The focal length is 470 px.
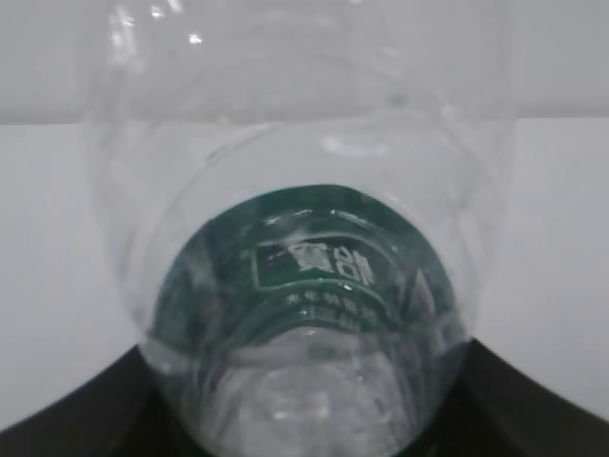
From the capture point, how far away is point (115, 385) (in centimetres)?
7.6

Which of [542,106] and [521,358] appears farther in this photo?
[542,106]

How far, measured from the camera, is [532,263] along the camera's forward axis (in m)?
0.21

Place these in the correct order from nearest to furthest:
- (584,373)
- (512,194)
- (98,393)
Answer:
(98,393) → (584,373) → (512,194)

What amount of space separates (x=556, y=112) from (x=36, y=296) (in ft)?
1.19

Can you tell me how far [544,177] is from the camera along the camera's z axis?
26.9cm

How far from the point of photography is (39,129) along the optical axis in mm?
409

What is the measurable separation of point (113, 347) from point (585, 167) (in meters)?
0.27

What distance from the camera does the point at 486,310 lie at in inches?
7.68

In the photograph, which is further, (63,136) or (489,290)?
(63,136)

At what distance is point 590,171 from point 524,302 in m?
0.12

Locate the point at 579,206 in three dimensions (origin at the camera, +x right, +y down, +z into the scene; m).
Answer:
(0.141, -0.003, 0.244)

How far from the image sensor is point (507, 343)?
0.596 feet

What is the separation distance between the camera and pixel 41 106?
41.5 centimetres

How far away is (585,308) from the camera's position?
7.49 inches

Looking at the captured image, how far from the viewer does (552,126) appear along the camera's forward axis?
31.6cm

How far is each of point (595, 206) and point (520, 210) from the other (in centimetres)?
3.6

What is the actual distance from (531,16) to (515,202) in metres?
0.15

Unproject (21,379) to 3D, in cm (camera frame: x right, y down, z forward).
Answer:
(-11.7, 6.9, 19.3)

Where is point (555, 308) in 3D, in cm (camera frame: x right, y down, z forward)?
(10.1, 4.0, 19.2)

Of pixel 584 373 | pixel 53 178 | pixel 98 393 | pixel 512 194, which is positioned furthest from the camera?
pixel 53 178
